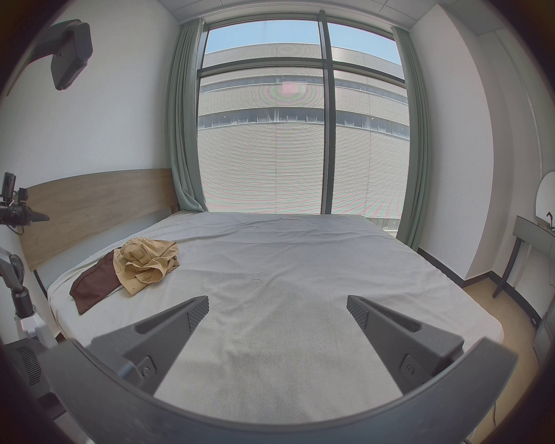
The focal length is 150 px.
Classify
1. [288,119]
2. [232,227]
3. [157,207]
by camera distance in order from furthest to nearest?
[288,119] → [157,207] → [232,227]

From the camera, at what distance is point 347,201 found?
1.429 meters

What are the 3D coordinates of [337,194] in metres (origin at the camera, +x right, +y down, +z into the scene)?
(0.596, -0.276, 1.416)

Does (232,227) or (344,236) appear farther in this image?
(232,227)

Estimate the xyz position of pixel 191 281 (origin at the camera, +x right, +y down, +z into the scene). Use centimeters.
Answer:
(-32.1, 22.2, 49.3)

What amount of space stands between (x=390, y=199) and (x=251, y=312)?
1.725 m

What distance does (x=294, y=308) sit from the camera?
1.278 ft

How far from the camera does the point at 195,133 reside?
1241 mm

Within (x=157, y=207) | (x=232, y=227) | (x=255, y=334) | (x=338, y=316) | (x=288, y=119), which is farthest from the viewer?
(x=288, y=119)

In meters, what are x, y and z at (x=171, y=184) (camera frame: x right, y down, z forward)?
(-1.118, -0.395, 1.362)

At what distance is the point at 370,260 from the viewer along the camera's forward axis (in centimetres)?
62.2

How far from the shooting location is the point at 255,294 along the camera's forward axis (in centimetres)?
45.1

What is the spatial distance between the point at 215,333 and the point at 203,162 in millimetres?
1557

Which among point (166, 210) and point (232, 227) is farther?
point (166, 210)

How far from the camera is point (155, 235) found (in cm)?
84.6

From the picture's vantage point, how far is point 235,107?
126.8 centimetres

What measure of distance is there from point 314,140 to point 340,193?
59.4cm

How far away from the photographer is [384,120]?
1.158m

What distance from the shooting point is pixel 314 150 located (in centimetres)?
140.6

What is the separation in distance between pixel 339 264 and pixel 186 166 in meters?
1.555

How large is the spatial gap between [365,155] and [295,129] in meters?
0.743

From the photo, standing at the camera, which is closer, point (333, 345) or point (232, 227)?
point (333, 345)

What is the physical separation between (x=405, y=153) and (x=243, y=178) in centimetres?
178.4
